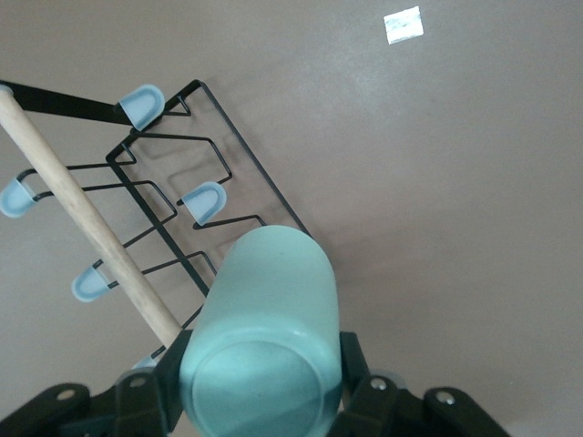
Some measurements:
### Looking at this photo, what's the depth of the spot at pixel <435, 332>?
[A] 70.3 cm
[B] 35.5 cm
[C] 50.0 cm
B

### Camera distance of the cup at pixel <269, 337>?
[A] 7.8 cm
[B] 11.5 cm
B

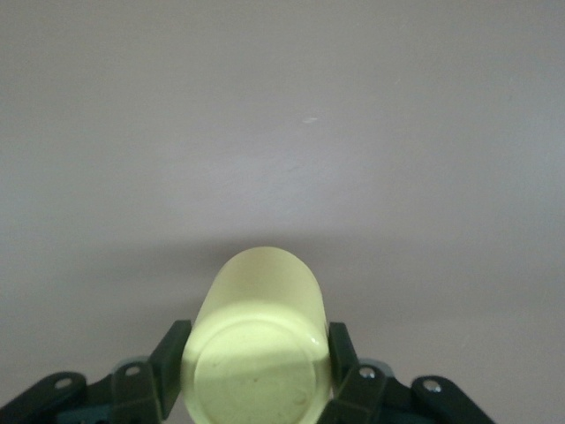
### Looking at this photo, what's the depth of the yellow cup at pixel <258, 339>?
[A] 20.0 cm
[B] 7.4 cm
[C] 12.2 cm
C

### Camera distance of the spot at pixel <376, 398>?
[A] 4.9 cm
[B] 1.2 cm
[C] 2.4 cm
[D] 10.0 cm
D

